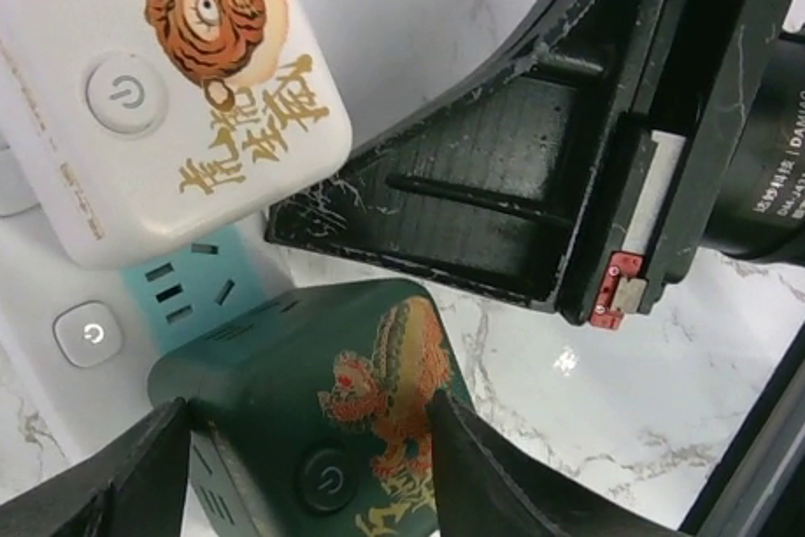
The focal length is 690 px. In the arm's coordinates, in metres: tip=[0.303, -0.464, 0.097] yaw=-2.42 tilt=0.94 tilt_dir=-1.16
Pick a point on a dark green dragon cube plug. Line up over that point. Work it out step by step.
Dark green dragon cube plug: at (309, 392)
Going straight down, the gripper lands at: (309, 415)
Gap right in the picture: about -0.005 m
Gap up in the picture: about 0.006 m
Picture right, in the arm's axes = (cos(yaw), sin(yaw)) = (cos(-2.42), sin(-2.42)) = (-0.751, -0.661)
Picture up, in the arm's axes = (-sin(yaw), cos(yaw)) = (0.661, -0.751)
Move = gap right * picture right + gap up * picture up = -0.005 * (-0.751, -0.661) + 0.006 * (0.661, -0.751) = (0.008, -0.001) m
New position = tip + move = (0.303, -0.464) + (0.008, -0.001) = (0.311, -0.465) m
Length of the move = sqrt(0.008^2 + (-0.001)^2) = 0.008 m
Lined up already (within 0.02 m)? 0.008 < 0.02, so yes
